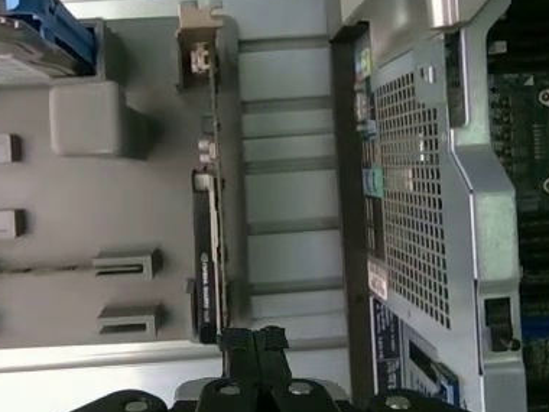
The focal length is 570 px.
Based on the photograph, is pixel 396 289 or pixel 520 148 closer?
pixel 396 289

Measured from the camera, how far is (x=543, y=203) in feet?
1.21

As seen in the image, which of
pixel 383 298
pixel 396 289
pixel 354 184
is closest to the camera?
pixel 396 289

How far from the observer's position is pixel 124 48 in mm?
351

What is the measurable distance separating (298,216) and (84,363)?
6.74 inches

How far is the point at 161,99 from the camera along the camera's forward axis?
35.6 centimetres

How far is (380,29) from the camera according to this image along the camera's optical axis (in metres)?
0.31

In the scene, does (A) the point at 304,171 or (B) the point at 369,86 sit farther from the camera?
(A) the point at 304,171

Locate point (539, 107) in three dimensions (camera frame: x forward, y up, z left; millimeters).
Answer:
(364, 62, -165)

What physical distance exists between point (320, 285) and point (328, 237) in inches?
1.25

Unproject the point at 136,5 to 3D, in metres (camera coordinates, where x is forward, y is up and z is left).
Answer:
(0.357, 0.131, 0.090)

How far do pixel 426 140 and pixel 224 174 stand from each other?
0.15 metres

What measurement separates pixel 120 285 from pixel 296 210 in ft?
0.41

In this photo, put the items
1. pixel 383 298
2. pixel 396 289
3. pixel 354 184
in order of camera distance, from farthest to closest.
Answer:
pixel 354 184 > pixel 383 298 > pixel 396 289

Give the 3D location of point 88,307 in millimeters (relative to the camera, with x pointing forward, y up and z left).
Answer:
(361, -65, 119)

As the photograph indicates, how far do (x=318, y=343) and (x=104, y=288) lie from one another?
0.14m

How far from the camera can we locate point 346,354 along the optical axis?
0.38 meters

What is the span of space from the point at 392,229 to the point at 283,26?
0.494 feet

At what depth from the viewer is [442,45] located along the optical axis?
0.725 ft

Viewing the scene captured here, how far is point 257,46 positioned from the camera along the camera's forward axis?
1.201 ft

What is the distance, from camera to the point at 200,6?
0.23 m

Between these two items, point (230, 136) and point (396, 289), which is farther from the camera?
point (230, 136)

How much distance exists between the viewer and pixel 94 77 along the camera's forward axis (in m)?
0.31
